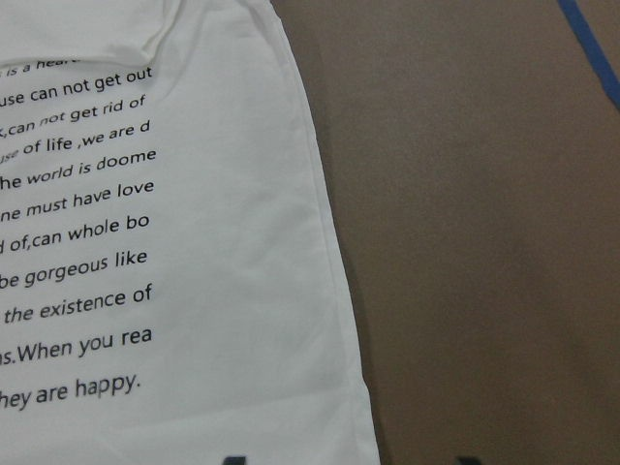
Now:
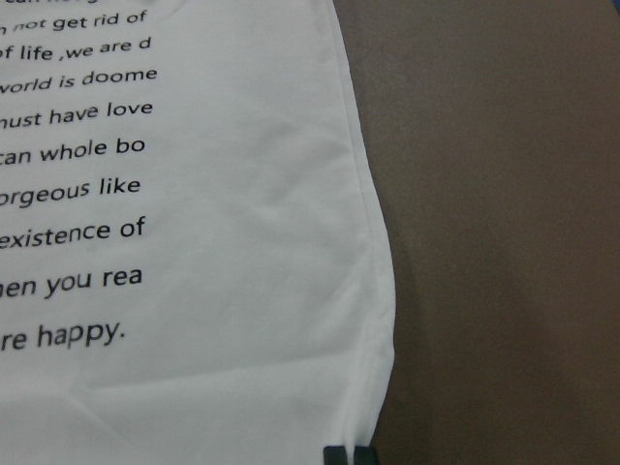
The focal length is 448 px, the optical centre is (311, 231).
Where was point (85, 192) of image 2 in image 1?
[104, 265]
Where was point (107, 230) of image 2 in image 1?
[122, 297]
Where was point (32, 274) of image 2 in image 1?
[68, 337]
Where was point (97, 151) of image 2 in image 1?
[112, 229]
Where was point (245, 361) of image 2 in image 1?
[234, 403]
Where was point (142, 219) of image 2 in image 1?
[150, 286]
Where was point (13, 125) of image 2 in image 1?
[45, 210]
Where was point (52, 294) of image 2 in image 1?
[84, 354]
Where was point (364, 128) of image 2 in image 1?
[331, 189]
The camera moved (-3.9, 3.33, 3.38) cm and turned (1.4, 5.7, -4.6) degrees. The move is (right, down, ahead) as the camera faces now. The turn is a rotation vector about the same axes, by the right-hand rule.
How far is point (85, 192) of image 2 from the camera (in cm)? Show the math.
Same point in image 1: (104, 265)
Lens distortion: small
Corrected for the turn = (104, 265) rotated by (-1.4, -5.7, 4.6) degrees = (44, 259)
Shift in y = 259 - 192 = 67 px
Pixels from centre = 259 - 231 = 28 px
Depth = (focal length * move down - pixels from centre * move ahead) / shift = (448 * 3.33 - 28 * 3.38) / 67 = (1491.84 - 94.64) / 67 = 1397.2 / 67 = 20.9 cm
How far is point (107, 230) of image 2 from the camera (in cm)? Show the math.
Same point in image 1: (122, 297)
Lens distortion: small
Corrected for the turn = (122, 297) rotated by (-1.4, -5.7, 4.6) degrees = (61, 294)
Shift in y = 294 - 230 = 64 px
Pixels from centre = 294 - 231 = 63 px
Depth = (focal length * move down - pixels from centre * move ahead) / shift = (448 * 3.33 - 63 * 3.38) / 64 = (1491.84 - 212.94) / 64 = 1278.9 / 64 = 20.0 cm
